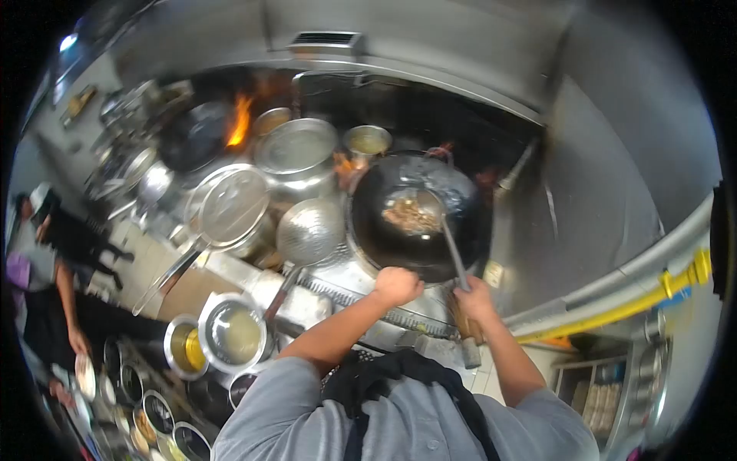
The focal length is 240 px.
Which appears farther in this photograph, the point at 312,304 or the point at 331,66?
the point at 331,66

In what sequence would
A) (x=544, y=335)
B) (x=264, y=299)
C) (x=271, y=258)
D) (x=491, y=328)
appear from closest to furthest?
1. (x=491, y=328)
2. (x=544, y=335)
3. (x=264, y=299)
4. (x=271, y=258)

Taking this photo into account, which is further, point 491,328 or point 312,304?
point 312,304

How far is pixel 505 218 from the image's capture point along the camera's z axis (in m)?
0.76

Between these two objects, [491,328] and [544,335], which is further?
[544,335]

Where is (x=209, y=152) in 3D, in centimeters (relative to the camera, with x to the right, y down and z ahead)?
(-71.0, -38.5, 82.1)

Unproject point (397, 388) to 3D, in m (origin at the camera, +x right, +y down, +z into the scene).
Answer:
(0.043, 0.223, 0.302)

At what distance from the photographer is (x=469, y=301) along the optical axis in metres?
0.46

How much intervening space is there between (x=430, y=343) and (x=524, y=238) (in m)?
0.42

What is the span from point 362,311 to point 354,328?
0.04 meters

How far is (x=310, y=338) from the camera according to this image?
0.36 m

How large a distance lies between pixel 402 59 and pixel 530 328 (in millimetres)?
992

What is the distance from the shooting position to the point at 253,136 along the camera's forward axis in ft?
2.90

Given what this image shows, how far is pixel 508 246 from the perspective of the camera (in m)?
0.70

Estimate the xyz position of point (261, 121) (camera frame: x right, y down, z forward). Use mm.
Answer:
(-486, -534, 889)

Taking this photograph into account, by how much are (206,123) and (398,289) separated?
1105 mm

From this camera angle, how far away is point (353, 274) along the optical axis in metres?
0.76

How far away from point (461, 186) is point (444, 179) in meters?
0.06

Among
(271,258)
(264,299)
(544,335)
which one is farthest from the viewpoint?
(271,258)

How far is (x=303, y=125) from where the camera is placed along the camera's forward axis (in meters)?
0.82

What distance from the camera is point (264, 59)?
0.72m

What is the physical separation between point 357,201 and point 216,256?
506mm

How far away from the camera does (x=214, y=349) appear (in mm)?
659
